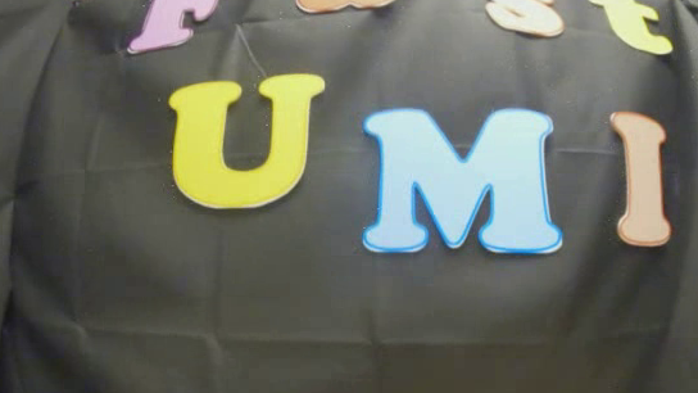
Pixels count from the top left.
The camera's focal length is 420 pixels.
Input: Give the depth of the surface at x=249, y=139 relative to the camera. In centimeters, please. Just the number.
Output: 73
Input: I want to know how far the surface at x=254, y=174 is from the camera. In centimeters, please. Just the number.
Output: 70
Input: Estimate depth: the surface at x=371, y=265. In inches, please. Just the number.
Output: 26
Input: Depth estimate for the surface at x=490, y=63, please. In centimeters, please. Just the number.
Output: 73
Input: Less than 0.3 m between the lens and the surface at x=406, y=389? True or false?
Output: false
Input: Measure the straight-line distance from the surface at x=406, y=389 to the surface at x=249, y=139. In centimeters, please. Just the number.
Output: 57
